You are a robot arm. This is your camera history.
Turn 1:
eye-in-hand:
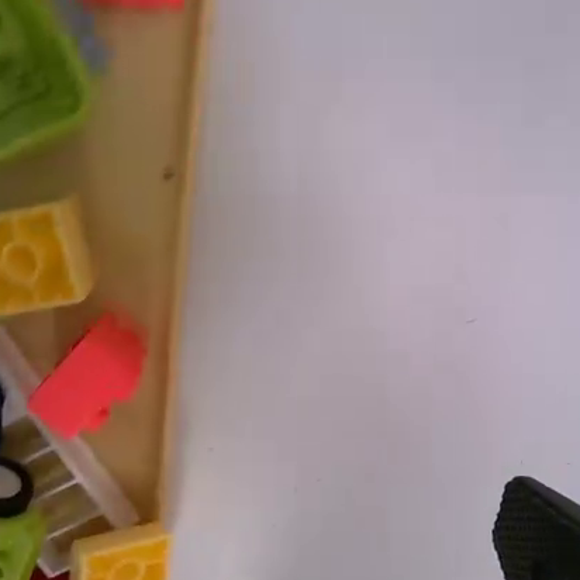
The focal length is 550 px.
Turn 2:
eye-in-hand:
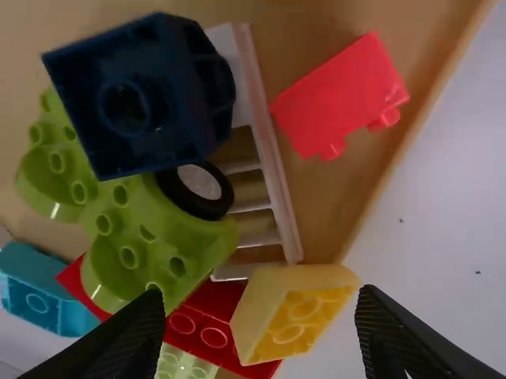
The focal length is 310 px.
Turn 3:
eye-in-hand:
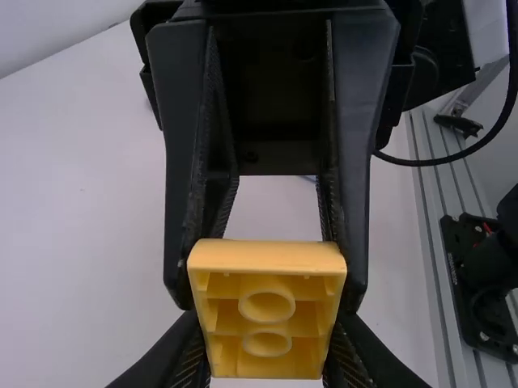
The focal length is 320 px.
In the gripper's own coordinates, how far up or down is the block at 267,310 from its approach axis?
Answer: 1.5 centimeters up.
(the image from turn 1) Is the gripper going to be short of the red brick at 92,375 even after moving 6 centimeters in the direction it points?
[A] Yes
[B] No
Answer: A
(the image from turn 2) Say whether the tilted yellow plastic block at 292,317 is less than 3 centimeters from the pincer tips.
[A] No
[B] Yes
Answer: B
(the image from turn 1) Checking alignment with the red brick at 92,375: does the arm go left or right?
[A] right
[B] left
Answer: B
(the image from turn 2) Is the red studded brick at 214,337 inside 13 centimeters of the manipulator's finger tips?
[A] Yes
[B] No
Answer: A
